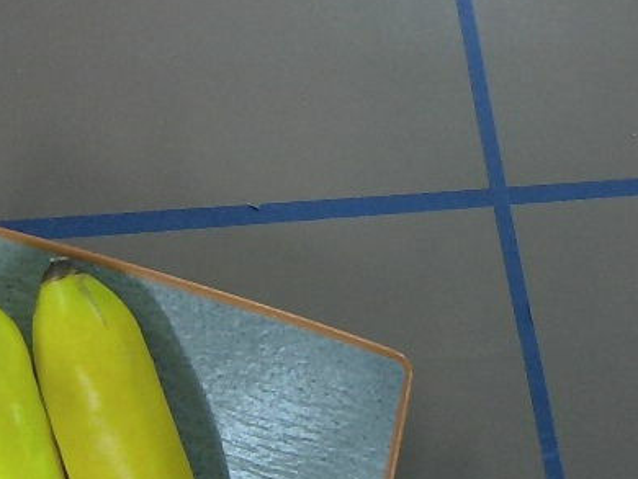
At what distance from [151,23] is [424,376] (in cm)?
22.3

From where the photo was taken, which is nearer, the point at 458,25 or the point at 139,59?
the point at 139,59

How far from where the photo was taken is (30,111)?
360mm

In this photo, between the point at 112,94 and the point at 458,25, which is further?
the point at 458,25

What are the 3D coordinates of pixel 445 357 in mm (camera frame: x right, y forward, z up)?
(65, 383, -60)

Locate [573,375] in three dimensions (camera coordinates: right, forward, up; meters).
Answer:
(0.136, 0.398, -0.073)

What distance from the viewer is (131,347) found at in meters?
0.270

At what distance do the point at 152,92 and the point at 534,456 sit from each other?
10.42 inches

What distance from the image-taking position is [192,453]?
0.951 feet

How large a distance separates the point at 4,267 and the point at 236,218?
0.388 ft

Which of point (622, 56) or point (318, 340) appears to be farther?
point (622, 56)

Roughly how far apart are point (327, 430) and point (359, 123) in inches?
6.74

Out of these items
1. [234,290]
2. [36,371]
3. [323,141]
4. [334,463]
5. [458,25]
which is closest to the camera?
[36,371]

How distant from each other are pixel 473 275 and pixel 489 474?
10.2cm

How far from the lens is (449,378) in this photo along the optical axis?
380 mm

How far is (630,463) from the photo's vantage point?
394 mm

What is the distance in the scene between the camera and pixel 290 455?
0.298 meters

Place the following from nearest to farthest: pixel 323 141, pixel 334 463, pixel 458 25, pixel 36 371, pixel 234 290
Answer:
pixel 36 371, pixel 334 463, pixel 234 290, pixel 323 141, pixel 458 25

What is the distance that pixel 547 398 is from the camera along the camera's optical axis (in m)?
0.391

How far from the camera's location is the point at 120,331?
0.886 feet

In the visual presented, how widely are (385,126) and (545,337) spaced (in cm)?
14.2

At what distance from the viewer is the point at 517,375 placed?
1.279 ft

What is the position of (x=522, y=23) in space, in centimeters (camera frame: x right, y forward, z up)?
(12.0, 44.5, 12.7)
